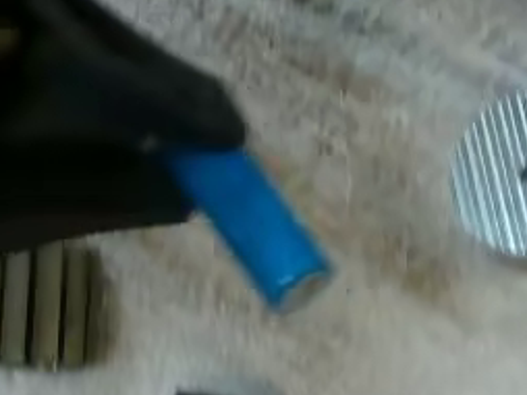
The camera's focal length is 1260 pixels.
Quick question, how long is the blue cylinder @ (229, 188)? Round it. Don't use digits.
Answer: four centimetres
How far into the scene is the blue cylinder @ (229, 188), counting from the camera? Round it. Don't use digits.
Answer: thirty centimetres
